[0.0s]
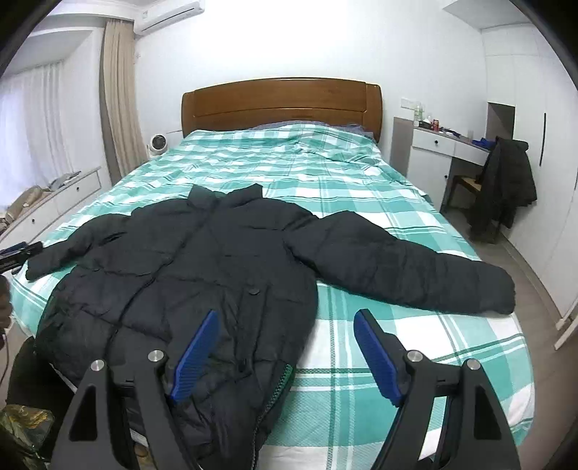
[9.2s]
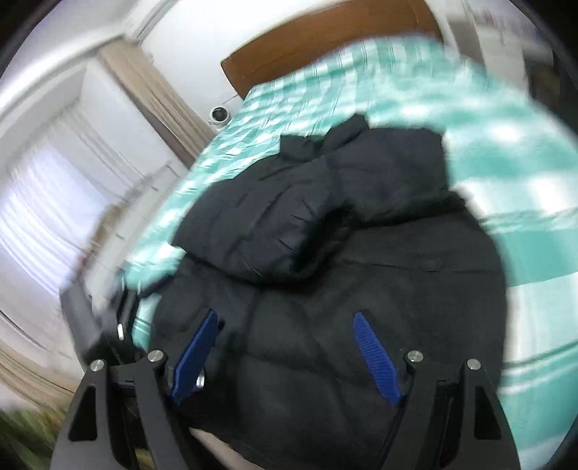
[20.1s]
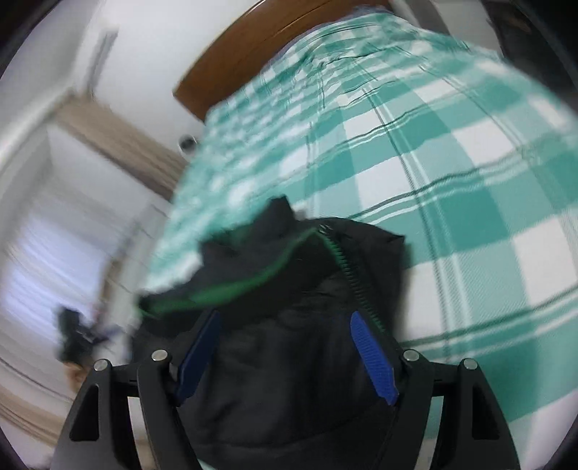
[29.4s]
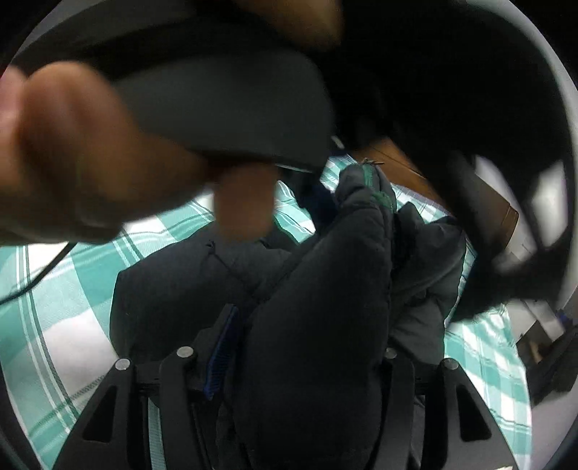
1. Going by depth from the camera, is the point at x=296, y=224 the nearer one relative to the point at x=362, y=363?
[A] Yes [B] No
[B]
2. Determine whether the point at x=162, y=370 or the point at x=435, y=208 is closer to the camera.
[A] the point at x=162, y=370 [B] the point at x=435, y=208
[A]
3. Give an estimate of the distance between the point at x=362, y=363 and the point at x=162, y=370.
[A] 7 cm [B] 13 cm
[A]
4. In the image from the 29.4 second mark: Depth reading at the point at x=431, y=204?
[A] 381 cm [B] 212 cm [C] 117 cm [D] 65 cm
[C]
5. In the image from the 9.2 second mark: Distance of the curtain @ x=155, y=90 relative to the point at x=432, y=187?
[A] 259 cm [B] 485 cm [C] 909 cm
[A]
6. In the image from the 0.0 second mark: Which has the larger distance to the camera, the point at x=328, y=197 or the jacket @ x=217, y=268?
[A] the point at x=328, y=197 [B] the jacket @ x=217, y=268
[A]
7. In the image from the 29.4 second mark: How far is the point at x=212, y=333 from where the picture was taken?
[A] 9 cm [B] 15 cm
[A]
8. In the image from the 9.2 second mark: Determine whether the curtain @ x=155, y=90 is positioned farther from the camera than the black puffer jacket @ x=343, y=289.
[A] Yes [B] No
[A]
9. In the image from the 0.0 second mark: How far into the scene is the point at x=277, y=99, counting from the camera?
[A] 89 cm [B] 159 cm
[B]
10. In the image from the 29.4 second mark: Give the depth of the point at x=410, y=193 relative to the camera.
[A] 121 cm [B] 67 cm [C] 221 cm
[A]
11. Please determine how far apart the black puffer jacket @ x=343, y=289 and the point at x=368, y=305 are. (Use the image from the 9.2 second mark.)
3 cm
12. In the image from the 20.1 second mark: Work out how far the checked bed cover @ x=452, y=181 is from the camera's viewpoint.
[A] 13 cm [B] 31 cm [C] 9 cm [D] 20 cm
[D]
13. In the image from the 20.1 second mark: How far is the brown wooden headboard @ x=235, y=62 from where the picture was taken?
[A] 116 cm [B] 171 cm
[A]
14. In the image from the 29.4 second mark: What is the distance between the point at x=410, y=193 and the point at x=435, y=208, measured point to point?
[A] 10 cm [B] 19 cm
[B]
